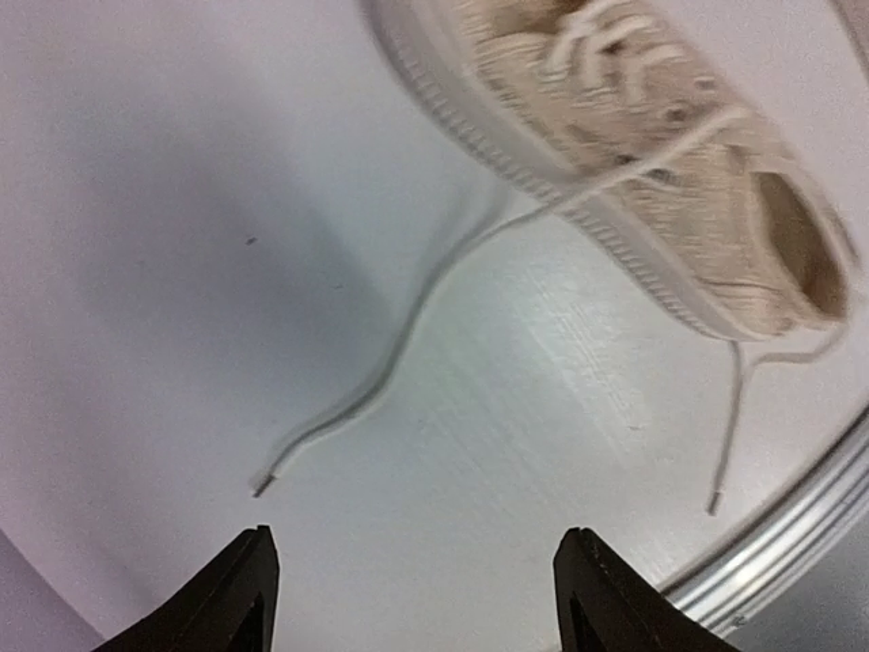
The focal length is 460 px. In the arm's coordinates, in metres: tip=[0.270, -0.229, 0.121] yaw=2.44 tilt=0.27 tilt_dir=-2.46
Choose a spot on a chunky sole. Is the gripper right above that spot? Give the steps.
Chunky sole: at (695, 306)
Spot straight below the gripper: (411, 380)
Gap right in the image ≈ 0.123 m
Gap up in the image ≈ 0.040 m
Image right, in the arm's axes = (cos(yaw), sin(yaw)) = (cos(2.44), sin(2.44)) = (-0.764, 0.645)
Image up, in the arm's axes = (-sin(yaw), cos(yaw)) = (-0.645, -0.764)
Move = gap right × image right + gap up × image up = 0.123 × (-0.764, 0.645) + 0.040 × (-0.645, -0.764) = (-0.120, 0.049) m
Goal = tip + move = (0.270, -0.229) + (-0.120, 0.049) = (0.150, -0.180) m
Length of the move = √((-0.120)² + 0.049²) = 0.130 m
Lined up (within 0.02 m)? 0.130 ≥ 0.02, so no
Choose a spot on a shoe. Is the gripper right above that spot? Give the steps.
Shoe: at (565, 94)
Spot straight below the gripper: (411, 380)
Gap right in the image ≈ 0.054 m
Gap up in the image ≈ 0.119 m
Image right, in the arm's axes = (cos(yaw), sin(yaw)) = (cos(2.44), sin(2.44)) = (-0.764, 0.645)
Image up, in the arm's axes = (-sin(yaw), cos(yaw)) = (-0.645, -0.764)
Move = gap right × image right + gap up × image up = 0.054 × (-0.764, 0.645) + 0.119 × (-0.645, -0.764) = (-0.118, -0.056) m
Goal = tip + move = (0.270, -0.229) + (-0.118, -0.056) = (0.152, -0.285) m
Length of the move = √((-0.118)² + (-0.056)²) = 0.131 m
Lined up (within 0.02 m)? 0.131 ≥ 0.02, so no
